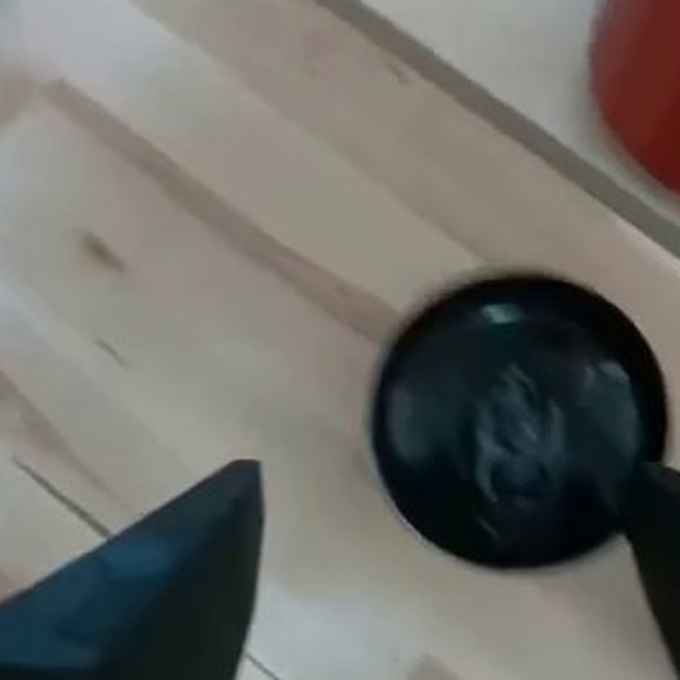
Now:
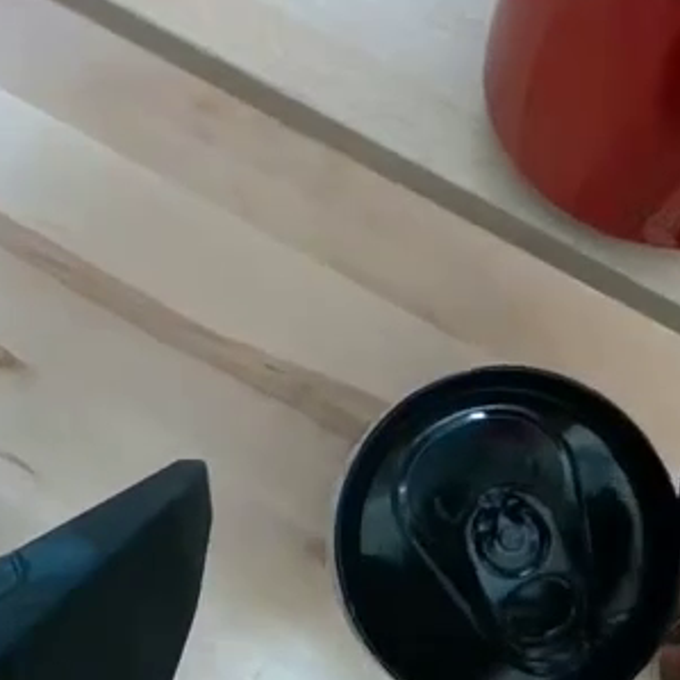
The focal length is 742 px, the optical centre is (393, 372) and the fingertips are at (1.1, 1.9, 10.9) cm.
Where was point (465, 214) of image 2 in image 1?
[549, 160]
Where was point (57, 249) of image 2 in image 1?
[163, 157]
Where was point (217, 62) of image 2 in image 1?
out of view
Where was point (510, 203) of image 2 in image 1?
[594, 154]
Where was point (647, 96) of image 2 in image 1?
out of view
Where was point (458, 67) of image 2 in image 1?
[566, 24]
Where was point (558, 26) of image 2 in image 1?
out of view
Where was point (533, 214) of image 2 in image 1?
[613, 167]
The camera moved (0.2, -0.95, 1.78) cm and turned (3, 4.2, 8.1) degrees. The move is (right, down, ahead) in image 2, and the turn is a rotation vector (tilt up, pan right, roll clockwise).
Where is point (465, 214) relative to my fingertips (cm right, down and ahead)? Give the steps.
Match in image 1: (549, 160)
Lens distortion: small, but the point shifts too little to triangulate reliably
Depth by eye ≈ 14.4 cm
Right of the camera = (x − centre x) × depth / focal length = (465 − 393) × 14.4 / 742 = 1.4 cm
Down from the camera = (y − centre y) × depth / focal length = (214 − 372) × 14.4 / 742 = -3.1 cm
From the fingertips = (right, down, depth) − fingertips = (1.4, -3.1, 14.4) − (1.1, 1.9, 10.9) = (0.3, -5.0, 3.5) cm
Would the fingertips close on that exact spot? no
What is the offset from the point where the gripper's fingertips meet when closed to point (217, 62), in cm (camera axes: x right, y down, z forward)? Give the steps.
Match in image 1: out of view, so can't triangulate
Depth by eye ≈ 14.2 cm
Right of the camera = (x − centre x) × depth / focal length = (217 − 393) × 14.2 / 742 = -3.4 cm
Down from the camera = (y − centre y) × depth / focal length = (62 − 372) × 14.2 / 742 = -5.9 cm
From the fingertips = (right, down, depth) − fingertips = (-3.4, -5.9, 14.2) − (1.1, 1.9, 10.9) = (-4.5, -7.8, 3.3) cm
Would the fingertips close on that exact spot? no
